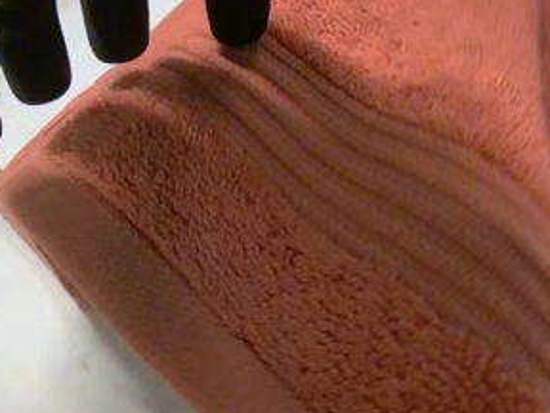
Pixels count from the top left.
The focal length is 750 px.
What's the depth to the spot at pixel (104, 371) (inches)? Looks like 9.1in.
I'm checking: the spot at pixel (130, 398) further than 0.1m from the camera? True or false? True
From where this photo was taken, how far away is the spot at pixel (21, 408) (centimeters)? About 24.1cm from the camera.
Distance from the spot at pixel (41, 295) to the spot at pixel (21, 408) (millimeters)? ~56mm
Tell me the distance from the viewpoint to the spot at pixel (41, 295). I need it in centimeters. Close to 28.7cm.
